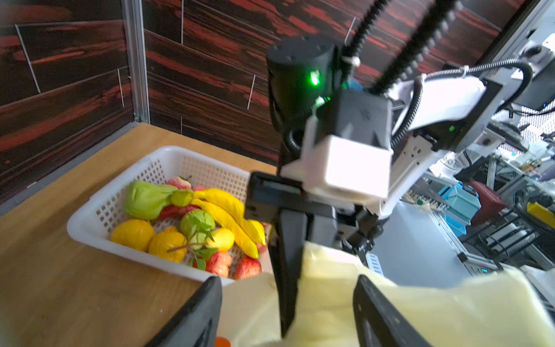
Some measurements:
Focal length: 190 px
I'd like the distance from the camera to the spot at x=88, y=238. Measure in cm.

28.1 centimeters

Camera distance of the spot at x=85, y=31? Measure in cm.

43.8 centimeters

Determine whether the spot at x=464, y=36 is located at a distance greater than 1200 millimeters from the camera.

no

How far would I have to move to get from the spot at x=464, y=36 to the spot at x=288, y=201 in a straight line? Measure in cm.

75.2 centimeters

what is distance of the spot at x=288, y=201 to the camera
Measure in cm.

14.6 centimeters

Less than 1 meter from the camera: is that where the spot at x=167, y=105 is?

yes

